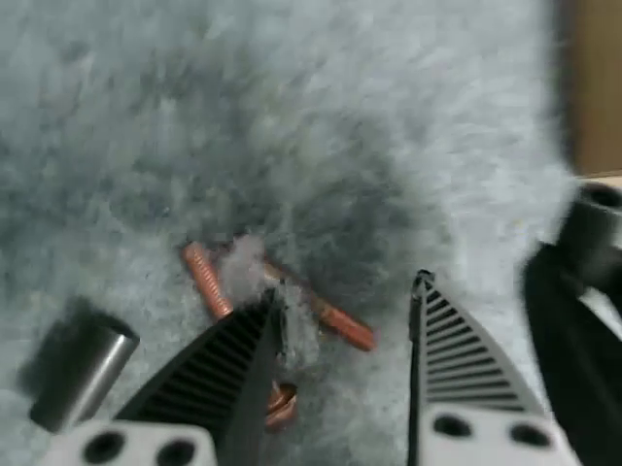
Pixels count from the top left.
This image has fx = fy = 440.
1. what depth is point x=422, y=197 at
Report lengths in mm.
The camera sees point x=422, y=197 at a depth of 203 millimeters.
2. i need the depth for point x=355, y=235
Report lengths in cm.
Along the camera's viewing axis, point x=355, y=235 is 18.9 centimeters out.
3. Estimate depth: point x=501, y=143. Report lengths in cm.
The distance between the lens and point x=501, y=143 is 22.3 centimeters.
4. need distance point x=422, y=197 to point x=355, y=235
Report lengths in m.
A straight line from point x=422, y=197 to point x=355, y=235 would be 0.039 meters long.
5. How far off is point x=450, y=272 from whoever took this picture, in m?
Along the camera's viewing axis, point x=450, y=272 is 0.208 meters out.
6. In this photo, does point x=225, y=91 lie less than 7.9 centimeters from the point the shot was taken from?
No.
